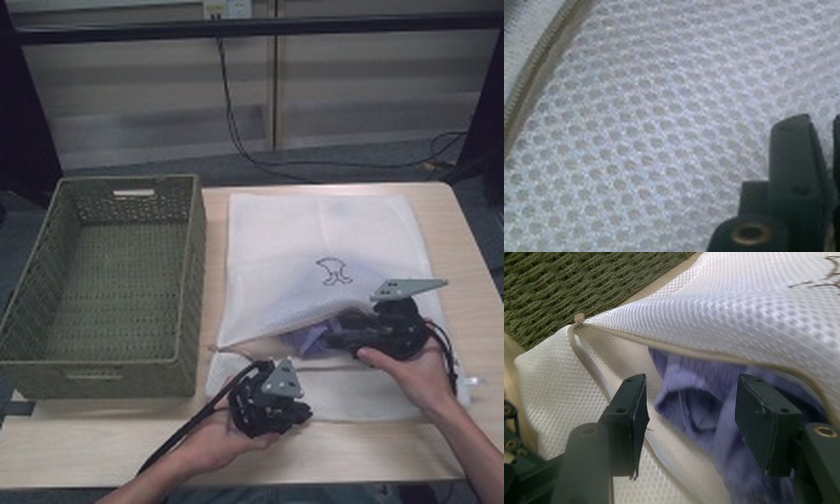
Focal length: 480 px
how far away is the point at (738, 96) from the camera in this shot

12.3 cm

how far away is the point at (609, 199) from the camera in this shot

12.2 cm

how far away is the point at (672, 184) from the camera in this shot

10.6 cm

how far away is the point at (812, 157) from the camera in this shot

8.4 cm

